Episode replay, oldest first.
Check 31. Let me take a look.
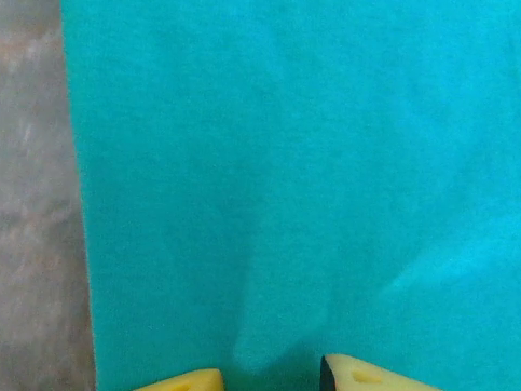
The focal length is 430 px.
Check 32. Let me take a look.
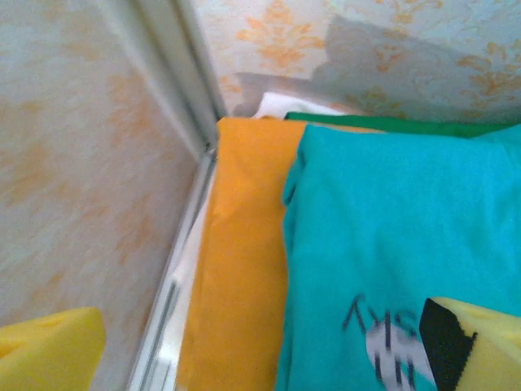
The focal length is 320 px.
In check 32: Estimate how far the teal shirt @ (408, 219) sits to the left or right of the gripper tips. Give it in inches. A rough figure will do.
Approximately 3 in to the right.
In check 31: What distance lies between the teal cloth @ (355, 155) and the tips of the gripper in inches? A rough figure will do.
Around 2 in, I'd say.
